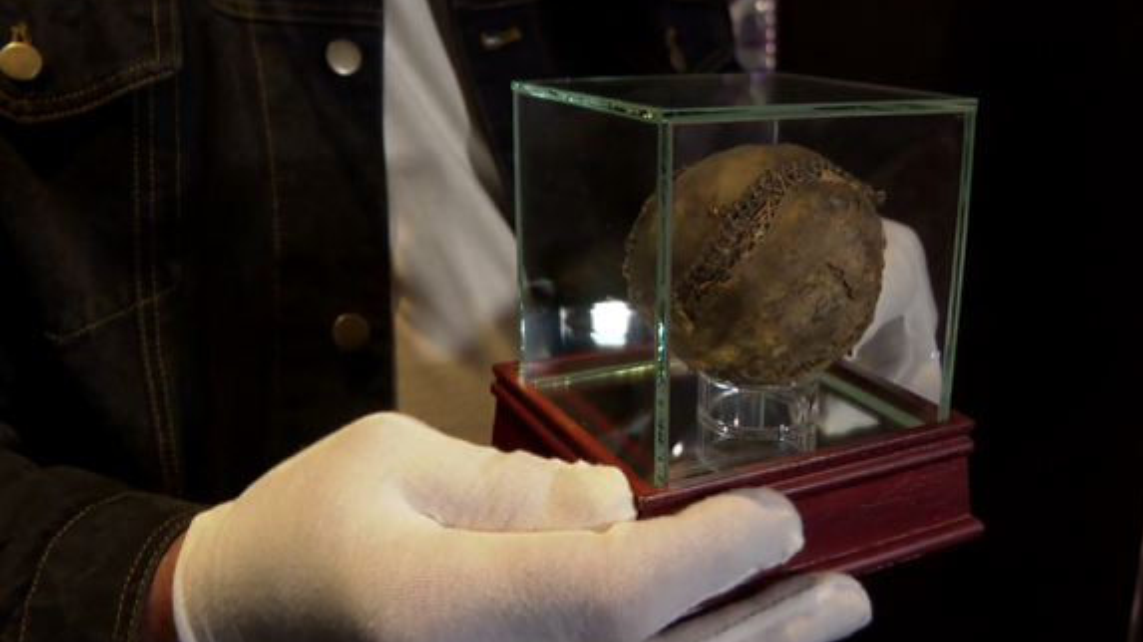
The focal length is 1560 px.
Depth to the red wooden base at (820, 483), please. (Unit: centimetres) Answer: 44.6 cm.
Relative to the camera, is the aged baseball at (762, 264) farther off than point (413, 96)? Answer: Nope.
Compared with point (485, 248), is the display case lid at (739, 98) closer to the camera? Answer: Yep.
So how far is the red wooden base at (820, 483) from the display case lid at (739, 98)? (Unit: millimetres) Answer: 118 mm.
